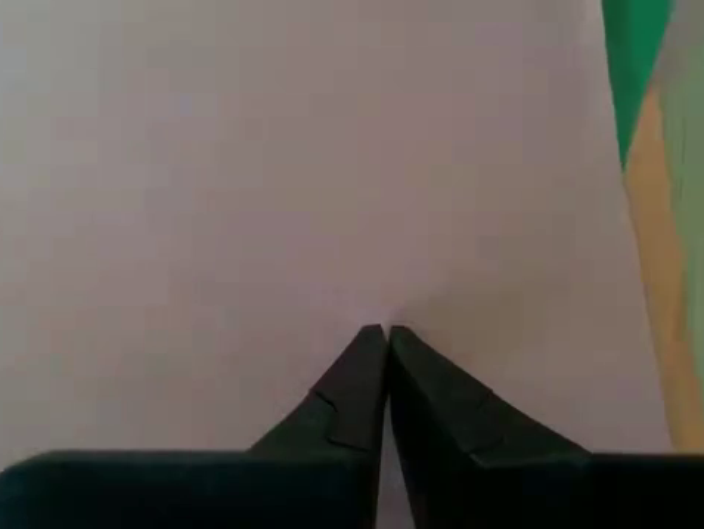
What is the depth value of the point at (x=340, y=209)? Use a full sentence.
The depth of the point at (x=340, y=209) is 0.106 metres.

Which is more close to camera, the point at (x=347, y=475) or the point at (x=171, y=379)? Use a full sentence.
Between the point at (x=347, y=475) and the point at (x=171, y=379), the lens is nearest to the point at (x=347, y=475).

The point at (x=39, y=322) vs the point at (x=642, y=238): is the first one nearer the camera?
yes

